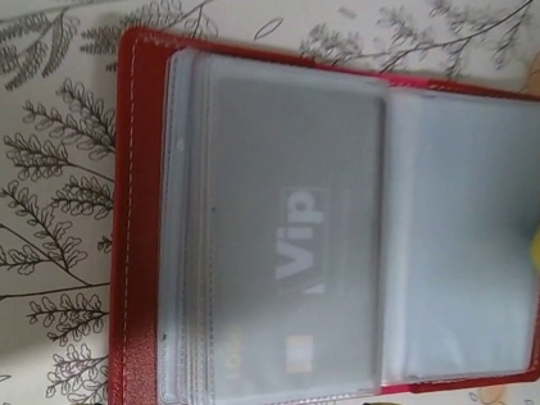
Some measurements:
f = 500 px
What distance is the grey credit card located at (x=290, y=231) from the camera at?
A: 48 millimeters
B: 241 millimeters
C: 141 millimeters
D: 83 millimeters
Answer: C
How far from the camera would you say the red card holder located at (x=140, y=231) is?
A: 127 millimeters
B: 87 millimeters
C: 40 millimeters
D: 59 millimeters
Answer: A
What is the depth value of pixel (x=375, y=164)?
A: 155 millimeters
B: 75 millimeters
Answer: A
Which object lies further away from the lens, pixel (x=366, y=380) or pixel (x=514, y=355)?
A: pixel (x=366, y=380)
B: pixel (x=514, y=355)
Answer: B
